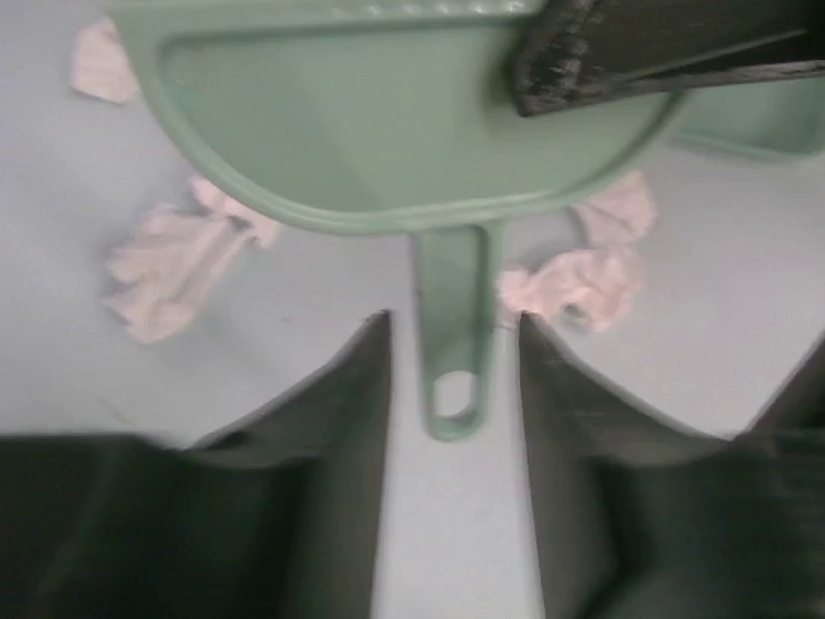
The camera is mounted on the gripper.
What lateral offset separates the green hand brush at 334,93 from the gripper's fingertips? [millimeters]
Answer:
Roughly 24mm left.
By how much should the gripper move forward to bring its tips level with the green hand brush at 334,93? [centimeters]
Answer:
Approx. 1.8cm.
